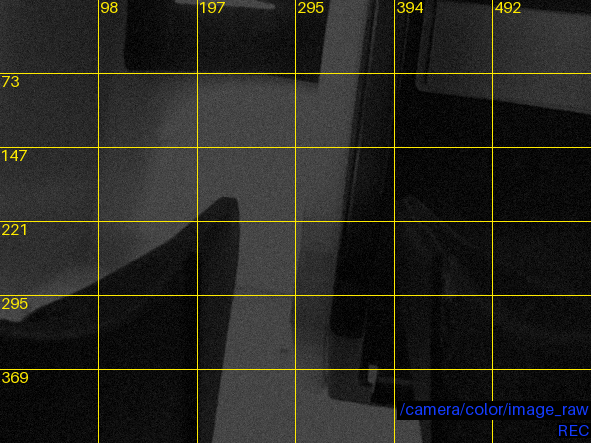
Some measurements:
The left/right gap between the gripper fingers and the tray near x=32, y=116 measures 9.6 centimeters left.
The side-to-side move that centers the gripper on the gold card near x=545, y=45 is 9.0 centimeters right.
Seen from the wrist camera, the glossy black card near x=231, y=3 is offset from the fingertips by 3.5 centimeters left.
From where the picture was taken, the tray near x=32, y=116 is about 18.4 centimeters away.
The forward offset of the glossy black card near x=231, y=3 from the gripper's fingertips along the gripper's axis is 10.5 centimeters.
